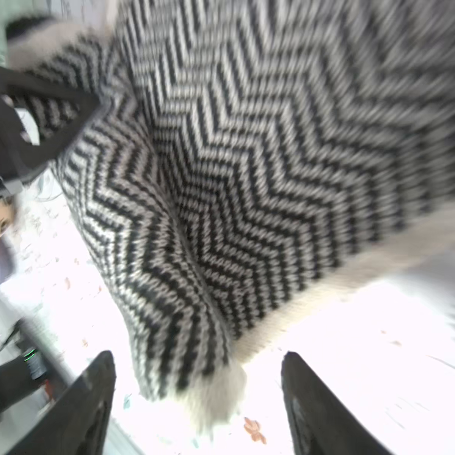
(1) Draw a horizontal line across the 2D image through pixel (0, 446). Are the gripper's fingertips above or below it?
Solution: above
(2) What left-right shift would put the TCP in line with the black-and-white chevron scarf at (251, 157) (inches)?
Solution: right: 1.1 inches
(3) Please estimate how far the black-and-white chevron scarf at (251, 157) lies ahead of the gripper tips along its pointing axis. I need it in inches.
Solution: about 3.2 inches
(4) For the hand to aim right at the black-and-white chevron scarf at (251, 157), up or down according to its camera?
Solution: up
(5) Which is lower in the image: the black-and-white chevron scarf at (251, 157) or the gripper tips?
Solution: the gripper tips
